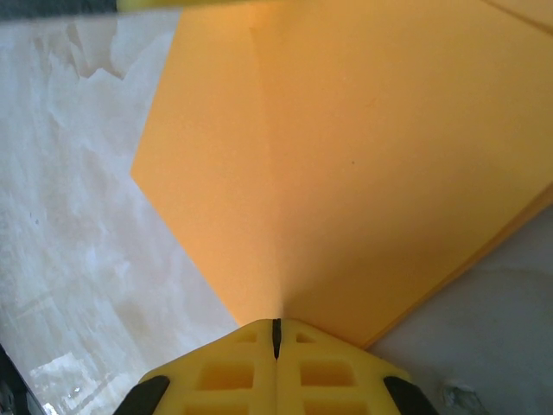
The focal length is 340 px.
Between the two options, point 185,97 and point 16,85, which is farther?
point 16,85

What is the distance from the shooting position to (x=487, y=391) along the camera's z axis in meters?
0.065

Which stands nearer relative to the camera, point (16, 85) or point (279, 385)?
point (279, 385)

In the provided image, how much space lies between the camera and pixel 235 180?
9.4 centimetres

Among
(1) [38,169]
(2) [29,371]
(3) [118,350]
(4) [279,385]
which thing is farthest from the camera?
(2) [29,371]

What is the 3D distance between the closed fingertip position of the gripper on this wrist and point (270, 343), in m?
0.017

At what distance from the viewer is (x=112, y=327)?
165 mm

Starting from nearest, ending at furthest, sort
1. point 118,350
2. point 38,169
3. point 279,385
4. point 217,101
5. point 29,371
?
point 279,385 < point 217,101 < point 118,350 < point 38,169 < point 29,371

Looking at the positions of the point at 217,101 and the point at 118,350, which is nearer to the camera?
the point at 217,101

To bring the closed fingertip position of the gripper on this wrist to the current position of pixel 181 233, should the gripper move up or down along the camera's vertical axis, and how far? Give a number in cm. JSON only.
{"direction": "up", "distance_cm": 2.8}

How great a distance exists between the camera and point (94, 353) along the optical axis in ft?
0.613

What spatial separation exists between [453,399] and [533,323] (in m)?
0.024

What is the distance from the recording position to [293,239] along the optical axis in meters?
0.086

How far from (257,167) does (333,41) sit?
0.034 meters

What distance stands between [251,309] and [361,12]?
80mm

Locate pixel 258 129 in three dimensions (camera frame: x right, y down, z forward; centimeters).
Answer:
(-0.5, -2.1, 8.6)

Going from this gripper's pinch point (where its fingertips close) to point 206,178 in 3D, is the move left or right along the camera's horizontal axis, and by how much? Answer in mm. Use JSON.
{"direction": "left", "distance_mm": 22}

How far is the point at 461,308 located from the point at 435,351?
1.2 cm

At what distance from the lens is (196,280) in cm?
11.6

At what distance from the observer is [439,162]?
0.205ft

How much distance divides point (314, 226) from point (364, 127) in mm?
25

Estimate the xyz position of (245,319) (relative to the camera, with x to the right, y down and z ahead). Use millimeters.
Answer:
(-9, 33, 103)

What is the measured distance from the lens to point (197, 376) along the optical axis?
65 millimetres

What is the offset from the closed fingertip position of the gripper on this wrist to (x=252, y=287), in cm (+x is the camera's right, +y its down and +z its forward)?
(-0.8, -1.3, 0.5)

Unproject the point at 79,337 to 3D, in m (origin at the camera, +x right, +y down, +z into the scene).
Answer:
(-0.115, 0.074, 0.197)

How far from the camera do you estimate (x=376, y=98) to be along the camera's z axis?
0.220 feet
